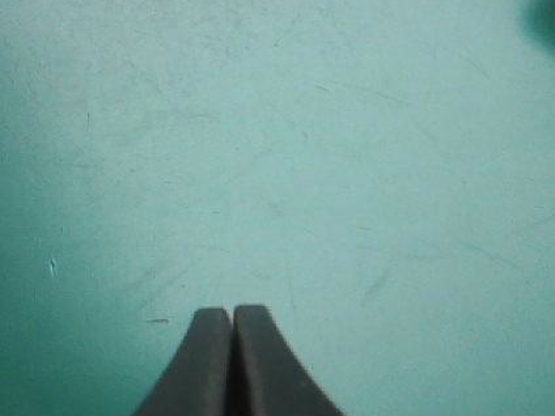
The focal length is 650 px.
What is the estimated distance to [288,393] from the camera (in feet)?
0.284

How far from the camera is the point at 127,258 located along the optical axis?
0.917 feet

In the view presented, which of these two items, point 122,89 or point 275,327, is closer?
point 275,327

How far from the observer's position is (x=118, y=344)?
0.270 meters

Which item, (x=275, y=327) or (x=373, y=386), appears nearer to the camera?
(x=275, y=327)

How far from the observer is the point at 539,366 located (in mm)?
300

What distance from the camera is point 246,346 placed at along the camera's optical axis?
99 mm

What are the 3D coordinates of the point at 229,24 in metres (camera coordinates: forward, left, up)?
(0.317, 0.024, 0.091)

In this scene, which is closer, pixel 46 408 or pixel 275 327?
pixel 275 327

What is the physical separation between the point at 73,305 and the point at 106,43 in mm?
125

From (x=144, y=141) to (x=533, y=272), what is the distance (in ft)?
0.618

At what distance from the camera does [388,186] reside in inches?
12.21

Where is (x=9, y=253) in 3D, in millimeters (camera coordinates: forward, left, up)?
(271, 114, -19)

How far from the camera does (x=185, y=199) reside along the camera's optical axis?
0.955 feet

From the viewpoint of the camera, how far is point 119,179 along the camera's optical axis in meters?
0.288

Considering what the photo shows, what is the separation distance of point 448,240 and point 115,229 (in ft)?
0.499

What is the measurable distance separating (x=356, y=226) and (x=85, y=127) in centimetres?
13.3

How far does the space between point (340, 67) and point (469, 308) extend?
0.128 m

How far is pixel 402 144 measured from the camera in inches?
12.48

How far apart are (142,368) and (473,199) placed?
17.1 cm

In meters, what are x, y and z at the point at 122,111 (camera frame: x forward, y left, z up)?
(0.296, 0.072, 0.045)
